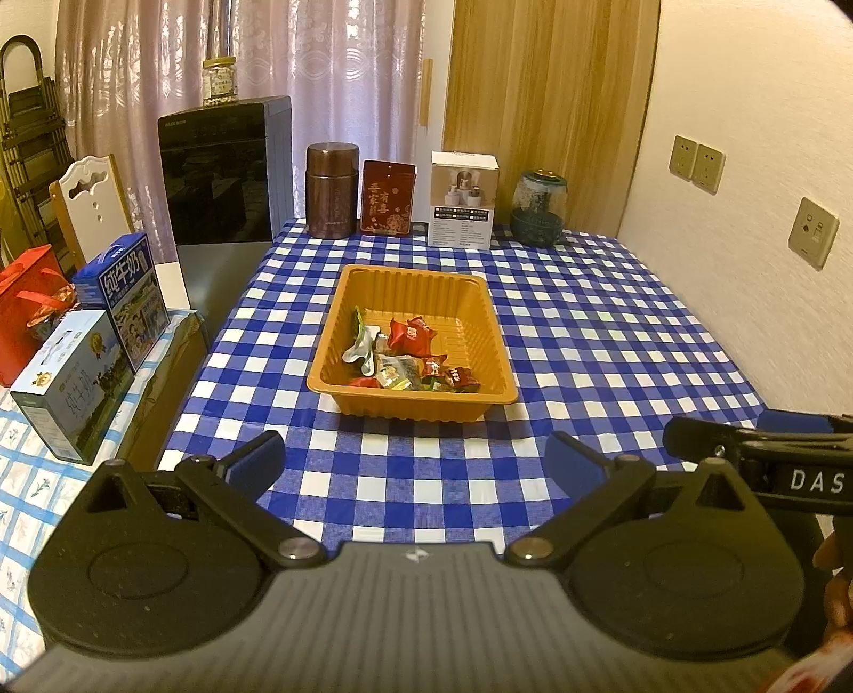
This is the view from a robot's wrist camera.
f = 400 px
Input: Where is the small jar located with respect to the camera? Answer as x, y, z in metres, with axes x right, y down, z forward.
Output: (-0.519, -0.681, 0.803)
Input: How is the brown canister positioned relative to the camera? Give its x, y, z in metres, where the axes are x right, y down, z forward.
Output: (-0.172, -0.305, 0.770)
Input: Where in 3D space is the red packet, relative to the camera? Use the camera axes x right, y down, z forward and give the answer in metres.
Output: (-0.055, -0.294, 0.802)
